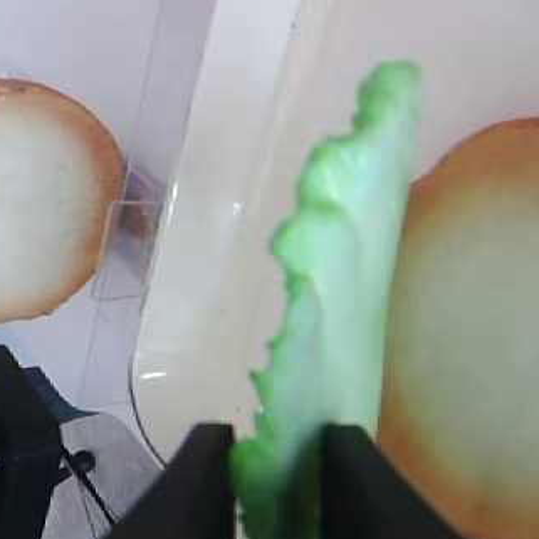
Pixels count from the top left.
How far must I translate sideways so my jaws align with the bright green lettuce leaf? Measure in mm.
9 mm right
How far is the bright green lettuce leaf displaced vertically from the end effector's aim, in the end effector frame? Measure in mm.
33 mm up
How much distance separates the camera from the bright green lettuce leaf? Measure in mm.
119 mm
